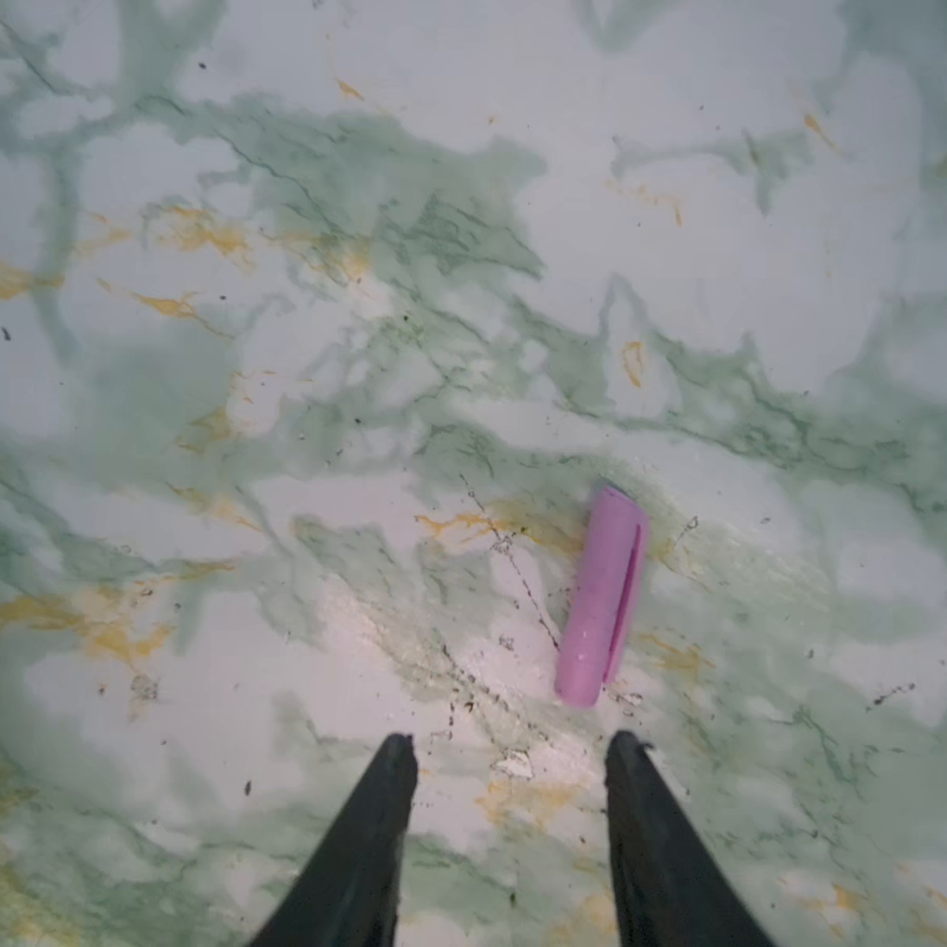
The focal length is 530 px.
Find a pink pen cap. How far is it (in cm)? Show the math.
Location: (608, 580)
Edges: (578, 707), (627, 497)
Size in pixels = √((627 - 578)² + (707 - 497)²) = 216 px
Real size ≈ 5.9 cm
Distance = focal length × real size / size in pixels = 530 × 5.9 / 216 = 14.5 cm
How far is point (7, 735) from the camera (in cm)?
17.6
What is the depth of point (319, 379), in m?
0.15
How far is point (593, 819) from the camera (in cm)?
16.4
